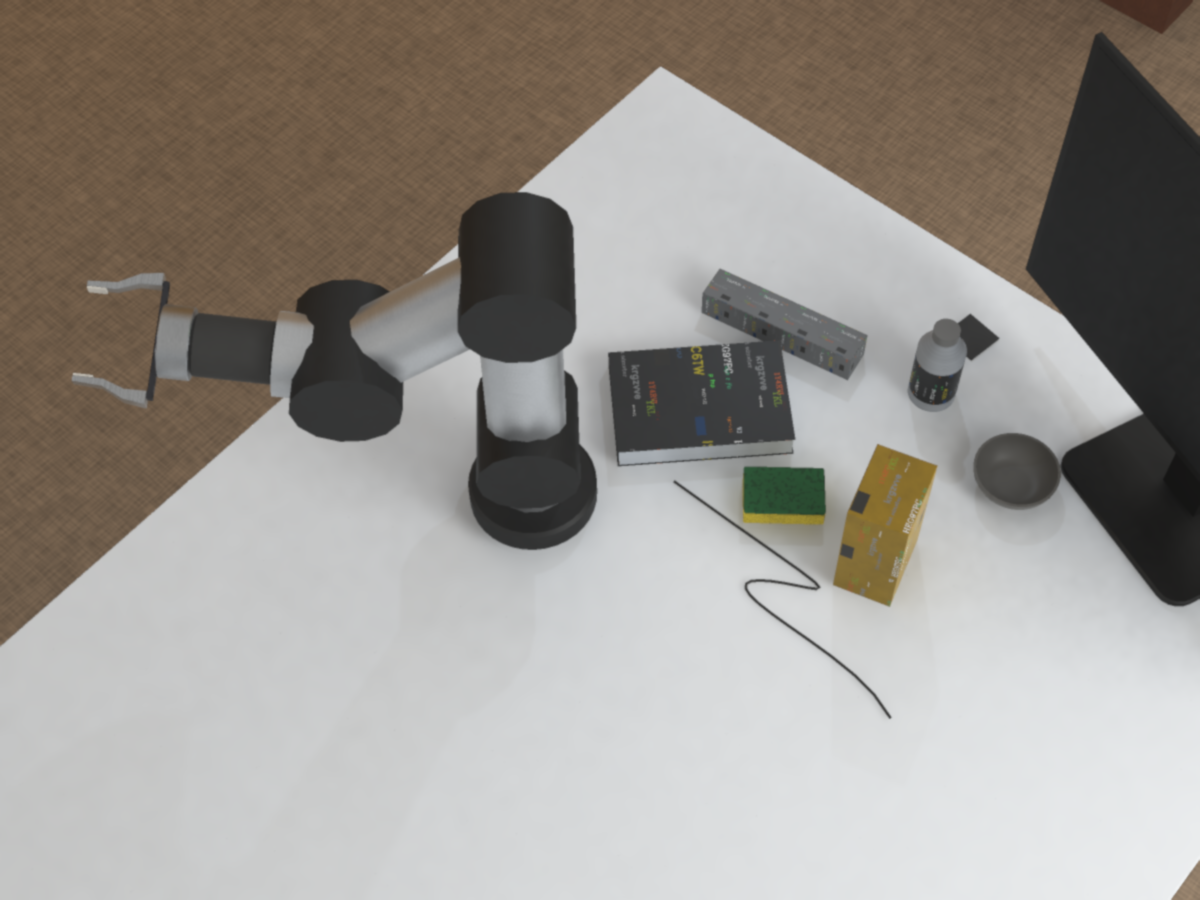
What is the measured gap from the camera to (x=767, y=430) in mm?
2033

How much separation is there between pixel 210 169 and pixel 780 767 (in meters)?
1.802

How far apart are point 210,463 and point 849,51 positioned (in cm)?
172.0

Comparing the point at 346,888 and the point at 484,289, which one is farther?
the point at 346,888

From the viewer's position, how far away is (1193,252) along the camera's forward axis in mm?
1762

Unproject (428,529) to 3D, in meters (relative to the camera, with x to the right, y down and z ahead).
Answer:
(-0.191, 0.089, 2.009)

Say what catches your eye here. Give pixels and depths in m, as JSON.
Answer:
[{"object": "tile", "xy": [976, 336], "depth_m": 2.129}]

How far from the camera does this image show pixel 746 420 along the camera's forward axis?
2.041 m

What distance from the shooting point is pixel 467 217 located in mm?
1686

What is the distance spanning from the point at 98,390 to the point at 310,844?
1343mm

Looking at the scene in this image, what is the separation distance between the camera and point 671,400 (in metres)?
2.057

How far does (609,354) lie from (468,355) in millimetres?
172

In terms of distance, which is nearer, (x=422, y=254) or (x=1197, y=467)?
(x=1197, y=467)

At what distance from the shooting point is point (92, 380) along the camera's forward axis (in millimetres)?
1718

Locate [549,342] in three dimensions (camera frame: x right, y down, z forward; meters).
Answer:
(-0.047, -0.100, 1.674)

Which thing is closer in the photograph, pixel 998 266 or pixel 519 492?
pixel 519 492

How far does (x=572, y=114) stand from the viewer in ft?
10.653

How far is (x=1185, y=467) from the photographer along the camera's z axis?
195.9cm
